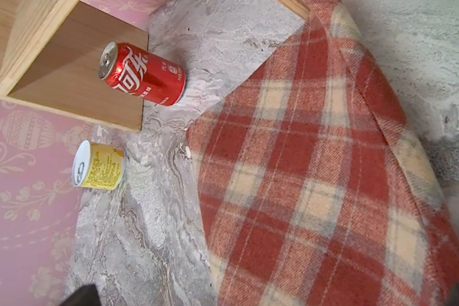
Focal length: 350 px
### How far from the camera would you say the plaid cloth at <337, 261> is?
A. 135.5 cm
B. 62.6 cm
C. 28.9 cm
C

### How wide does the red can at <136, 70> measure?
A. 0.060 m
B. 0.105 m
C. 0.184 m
A

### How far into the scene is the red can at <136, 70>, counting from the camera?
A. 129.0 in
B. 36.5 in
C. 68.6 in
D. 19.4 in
D

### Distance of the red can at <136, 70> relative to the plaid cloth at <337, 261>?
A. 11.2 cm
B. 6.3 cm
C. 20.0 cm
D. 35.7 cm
D

